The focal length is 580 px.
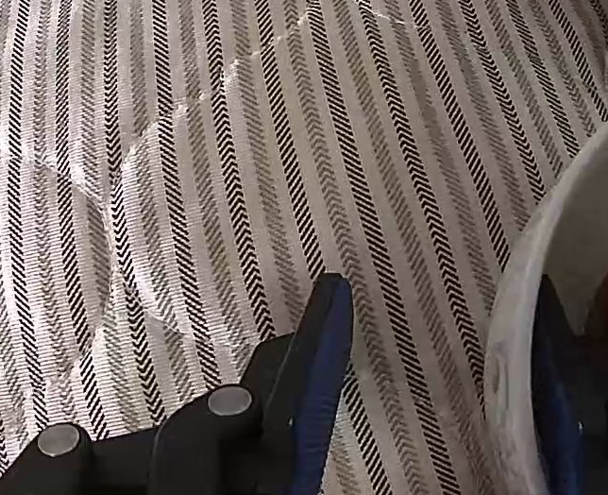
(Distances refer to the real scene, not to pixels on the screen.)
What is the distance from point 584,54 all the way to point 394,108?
0.07 meters

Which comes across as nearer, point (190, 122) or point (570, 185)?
point (570, 185)

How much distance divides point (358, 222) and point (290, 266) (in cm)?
2.1

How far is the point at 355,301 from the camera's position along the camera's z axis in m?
0.14

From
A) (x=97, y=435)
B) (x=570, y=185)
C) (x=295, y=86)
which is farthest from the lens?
(x=295, y=86)

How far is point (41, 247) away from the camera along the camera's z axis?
147 mm

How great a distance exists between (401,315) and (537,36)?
3.85 inches

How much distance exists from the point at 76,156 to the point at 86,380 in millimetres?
60

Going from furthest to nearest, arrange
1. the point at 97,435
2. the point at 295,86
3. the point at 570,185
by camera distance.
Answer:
the point at 295,86, the point at 97,435, the point at 570,185

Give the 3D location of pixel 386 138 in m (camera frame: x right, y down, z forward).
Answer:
(0.022, -0.029, 0.155)

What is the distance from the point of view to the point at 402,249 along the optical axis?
0.480ft

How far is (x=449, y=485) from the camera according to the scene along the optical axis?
0.13 meters

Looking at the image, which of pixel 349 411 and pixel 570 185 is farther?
pixel 349 411

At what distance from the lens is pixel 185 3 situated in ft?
0.54

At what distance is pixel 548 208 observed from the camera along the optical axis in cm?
8.8

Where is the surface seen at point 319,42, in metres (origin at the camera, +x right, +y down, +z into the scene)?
(0.003, -0.059, 0.162)

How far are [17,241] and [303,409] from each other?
103mm

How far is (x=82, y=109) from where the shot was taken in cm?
15.6

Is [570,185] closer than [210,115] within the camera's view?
Yes

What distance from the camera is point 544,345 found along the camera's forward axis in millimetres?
89

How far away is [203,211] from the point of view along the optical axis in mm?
150

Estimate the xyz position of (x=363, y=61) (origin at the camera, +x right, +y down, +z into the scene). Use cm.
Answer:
(1.6, -5.3, 16.0)

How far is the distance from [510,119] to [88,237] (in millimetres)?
122
